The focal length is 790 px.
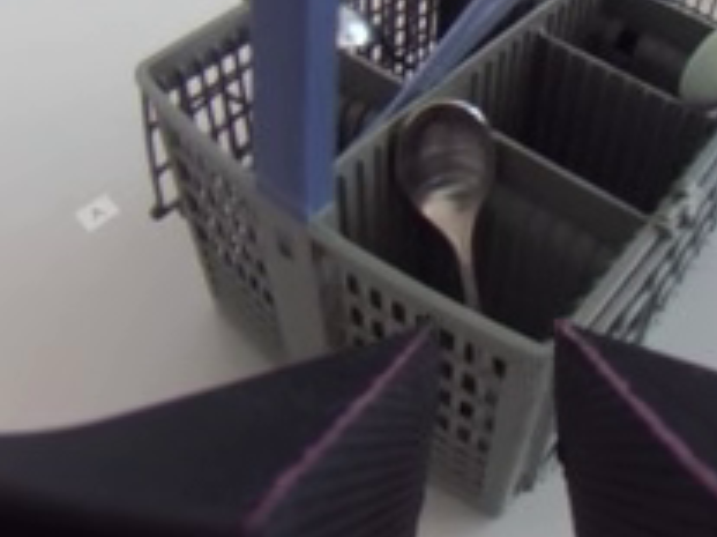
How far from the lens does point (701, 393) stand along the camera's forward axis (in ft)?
0.234

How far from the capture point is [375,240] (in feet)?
0.742

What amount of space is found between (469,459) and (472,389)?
4.2cm

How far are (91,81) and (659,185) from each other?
30.6 cm

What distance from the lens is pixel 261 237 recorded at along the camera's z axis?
8.19 inches

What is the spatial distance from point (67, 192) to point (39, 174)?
0.070 feet

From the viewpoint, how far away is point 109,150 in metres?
0.375

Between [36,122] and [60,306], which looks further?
[36,122]

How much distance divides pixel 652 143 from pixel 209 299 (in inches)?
7.21

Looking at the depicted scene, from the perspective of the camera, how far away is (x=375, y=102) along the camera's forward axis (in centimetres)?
23.7

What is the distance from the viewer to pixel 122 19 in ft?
1.458

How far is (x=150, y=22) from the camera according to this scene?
440 millimetres

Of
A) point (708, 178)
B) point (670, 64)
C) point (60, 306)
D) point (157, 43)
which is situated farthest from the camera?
point (157, 43)

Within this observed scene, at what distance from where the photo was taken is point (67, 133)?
382 millimetres

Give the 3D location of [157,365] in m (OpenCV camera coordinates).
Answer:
(-0.079, 0.039, 0.301)

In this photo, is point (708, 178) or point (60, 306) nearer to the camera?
point (708, 178)

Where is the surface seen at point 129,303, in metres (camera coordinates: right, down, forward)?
(-0.095, 0.016, 0.318)
